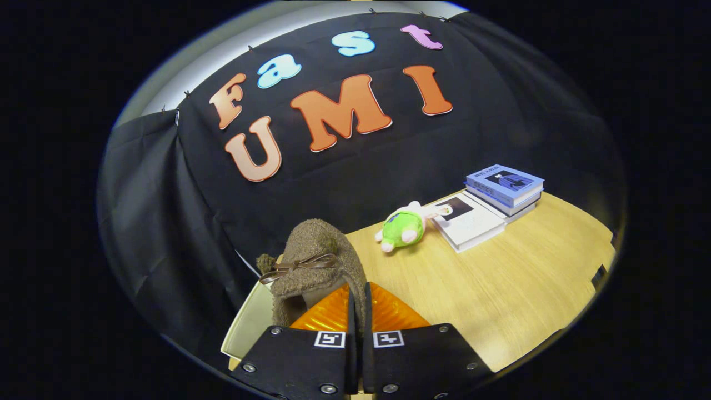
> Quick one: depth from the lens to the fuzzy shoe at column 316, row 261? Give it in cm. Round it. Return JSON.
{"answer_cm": 14}
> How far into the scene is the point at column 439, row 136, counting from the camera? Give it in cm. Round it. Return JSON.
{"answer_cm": 67}
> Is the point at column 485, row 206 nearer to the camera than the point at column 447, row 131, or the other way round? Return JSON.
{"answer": "point at column 485, row 206"}
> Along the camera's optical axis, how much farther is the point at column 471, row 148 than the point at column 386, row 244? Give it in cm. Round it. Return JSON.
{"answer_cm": 18}
